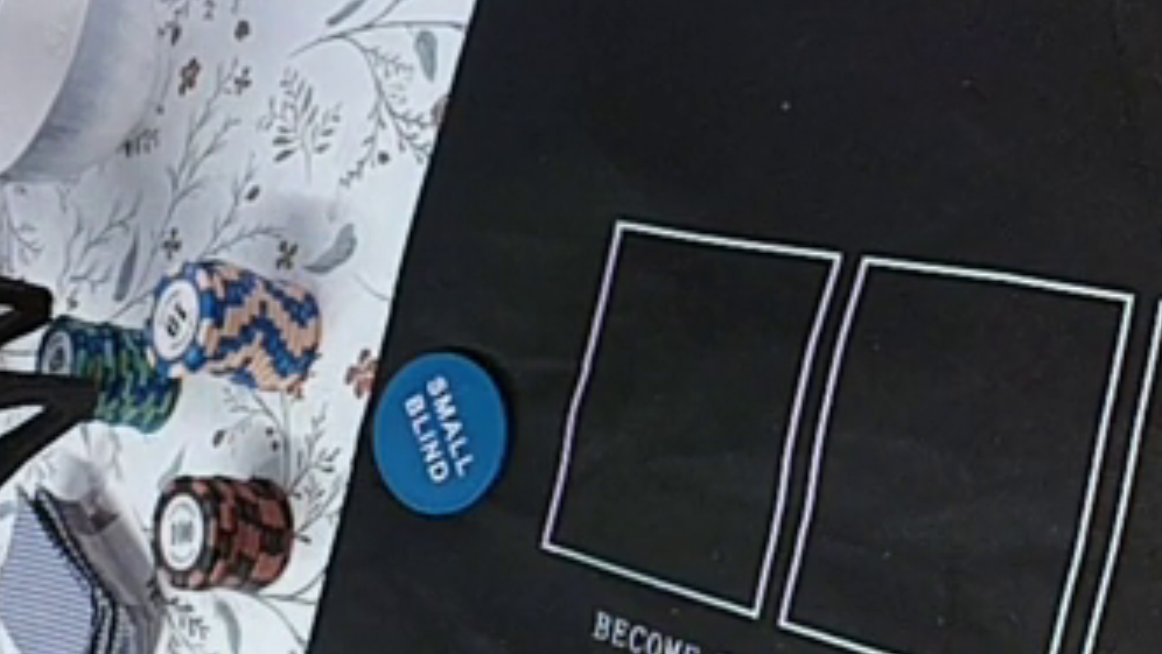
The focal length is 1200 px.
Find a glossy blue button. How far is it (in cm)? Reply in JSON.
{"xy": [442, 417], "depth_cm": 35.6}
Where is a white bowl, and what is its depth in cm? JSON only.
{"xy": [68, 68], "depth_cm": 44.4}
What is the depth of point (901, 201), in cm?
29.5
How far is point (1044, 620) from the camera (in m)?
0.253
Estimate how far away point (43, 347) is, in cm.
43.8
